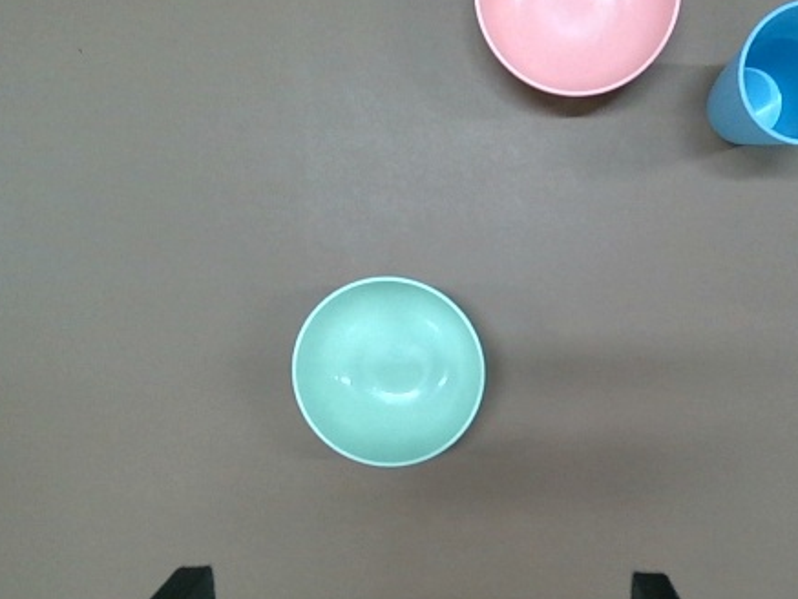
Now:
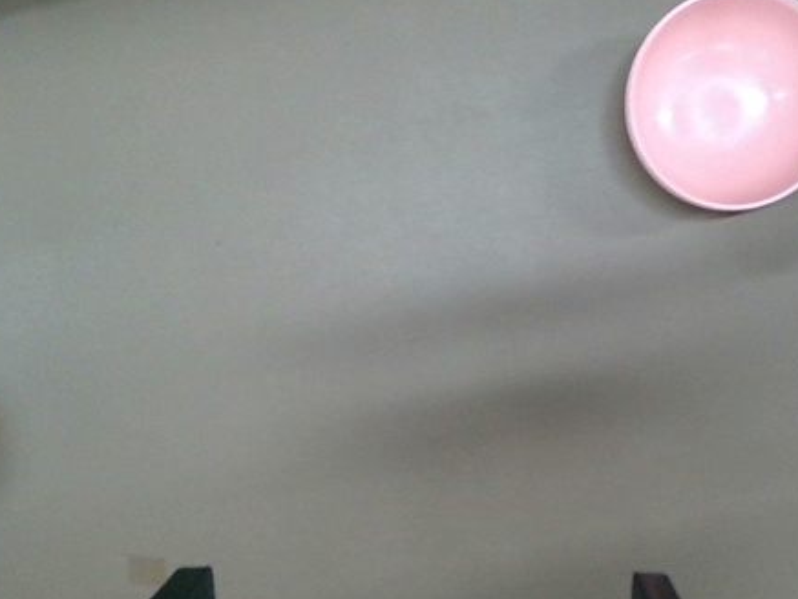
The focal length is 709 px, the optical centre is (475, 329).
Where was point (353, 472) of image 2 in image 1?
[178, 308]
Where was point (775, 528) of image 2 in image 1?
[576, 427]
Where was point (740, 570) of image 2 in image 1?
[538, 463]
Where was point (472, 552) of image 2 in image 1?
[282, 406]
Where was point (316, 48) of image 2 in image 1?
out of view
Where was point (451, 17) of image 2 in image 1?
out of view
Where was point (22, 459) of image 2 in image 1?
out of view
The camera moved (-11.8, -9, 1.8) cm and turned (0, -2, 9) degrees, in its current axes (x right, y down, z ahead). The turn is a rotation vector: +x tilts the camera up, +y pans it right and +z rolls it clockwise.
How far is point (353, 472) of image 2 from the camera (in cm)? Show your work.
In image 1: (178, 308)
Lens distortion: small
Without the rotation = (178, 308) rotated by (0, 2, -9) degrees = (207, 352)
Disparity in x = 207 - 353 = -146 px
Pixels from centre = 207 - 475 = -268 px
Depth = (focal length * move right - pixels from centre * move ahead) / disparity = (709 * (-11.8) - (-268) * 1.8) / (-146) = (-8366.2 - (-482.4)) / (-146) = -7883.8 / (-146) = 54.0 cm
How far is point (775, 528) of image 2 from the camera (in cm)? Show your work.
In image 1: (576, 427)
Lens distortion: small
Without the rotation = (576, 427) rotated by (0, 2, -9) degrees = (615, 409)
Disparity in x = 615 - 775 = -160 px
Pixels from centre = 615 - 475 = 140 px
Depth = (focal length * move right - pixels from centre * move ahead) / disparity = (709 * (-11.8) - 140 * 1.8) / (-160) = (-8366.2 - 252) / (-160) = -8618.2 / (-160) = 53.9 cm
